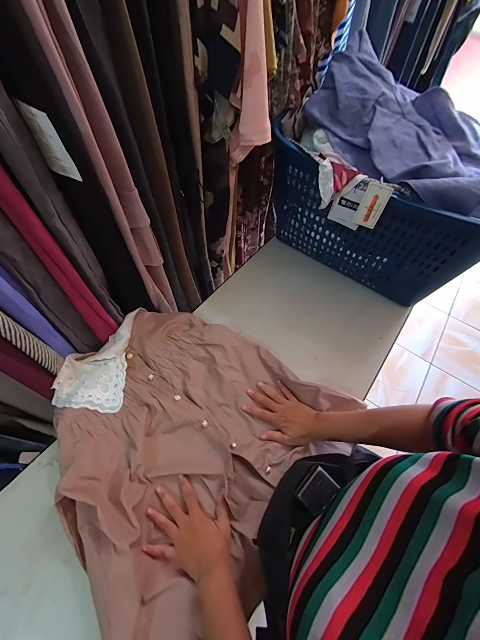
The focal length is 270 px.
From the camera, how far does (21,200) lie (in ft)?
1.116

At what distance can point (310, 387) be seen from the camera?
558mm

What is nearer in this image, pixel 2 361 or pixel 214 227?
pixel 2 361

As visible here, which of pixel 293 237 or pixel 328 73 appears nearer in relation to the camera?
pixel 328 73

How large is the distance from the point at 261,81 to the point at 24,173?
0.378 meters

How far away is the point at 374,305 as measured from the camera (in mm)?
723

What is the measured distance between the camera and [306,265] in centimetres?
79.7

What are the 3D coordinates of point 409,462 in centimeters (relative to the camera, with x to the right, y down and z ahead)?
(18.0, 15.2, 28.6)

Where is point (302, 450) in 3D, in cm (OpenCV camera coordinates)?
(11.9, 25.0, 51.3)

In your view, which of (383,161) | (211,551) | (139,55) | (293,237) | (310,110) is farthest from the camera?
(293,237)

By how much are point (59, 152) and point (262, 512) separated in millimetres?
618

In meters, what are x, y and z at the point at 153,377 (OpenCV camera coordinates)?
(-0.190, 0.126, 0.587)

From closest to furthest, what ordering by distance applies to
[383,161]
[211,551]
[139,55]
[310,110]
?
[139,55] → [211,551] → [383,161] → [310,110]

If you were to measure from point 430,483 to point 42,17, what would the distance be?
59.3 cm

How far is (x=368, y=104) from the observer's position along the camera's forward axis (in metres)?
0.527

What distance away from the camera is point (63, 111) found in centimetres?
33.4

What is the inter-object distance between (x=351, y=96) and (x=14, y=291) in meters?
0.707

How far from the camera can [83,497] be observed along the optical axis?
421 millimetres

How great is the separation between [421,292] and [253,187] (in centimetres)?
48.6

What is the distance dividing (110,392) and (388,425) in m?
0.520

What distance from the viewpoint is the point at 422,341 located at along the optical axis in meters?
1.532

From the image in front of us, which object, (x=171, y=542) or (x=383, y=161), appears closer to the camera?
(x=171, y=542)

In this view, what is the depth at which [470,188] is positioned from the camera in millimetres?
454
